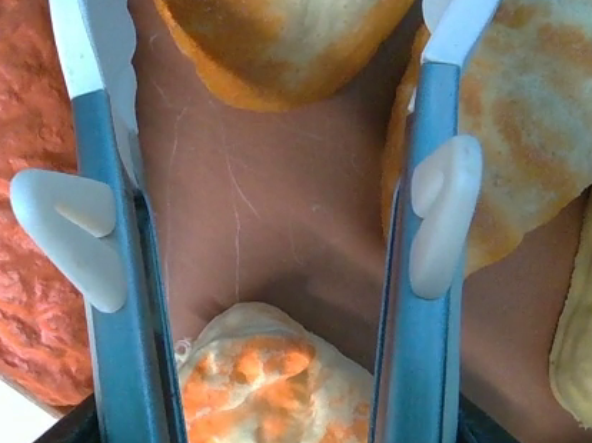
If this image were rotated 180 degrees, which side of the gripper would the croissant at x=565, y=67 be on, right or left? left
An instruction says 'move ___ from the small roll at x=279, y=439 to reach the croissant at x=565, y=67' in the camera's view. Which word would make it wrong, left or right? left
